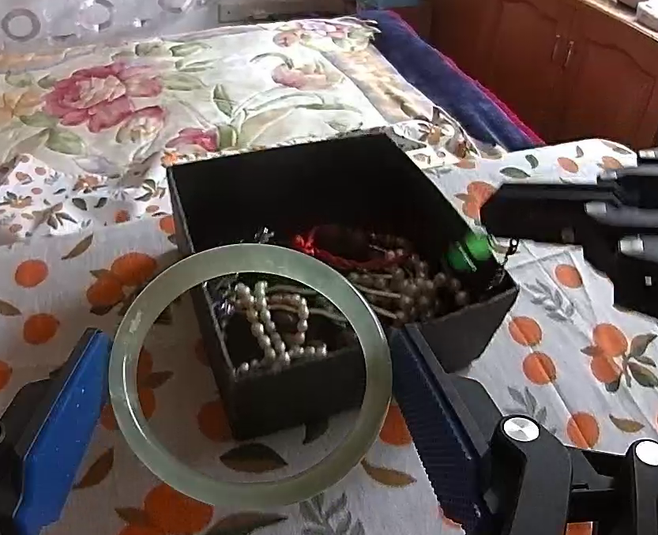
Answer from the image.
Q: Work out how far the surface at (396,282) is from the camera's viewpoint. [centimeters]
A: 24 cm
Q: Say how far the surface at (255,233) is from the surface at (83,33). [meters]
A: 1.88 m
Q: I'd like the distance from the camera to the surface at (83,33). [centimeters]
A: 161 cm
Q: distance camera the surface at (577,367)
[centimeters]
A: 24 cm
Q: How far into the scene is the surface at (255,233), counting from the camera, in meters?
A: 0.27 m
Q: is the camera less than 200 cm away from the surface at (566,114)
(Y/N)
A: Y
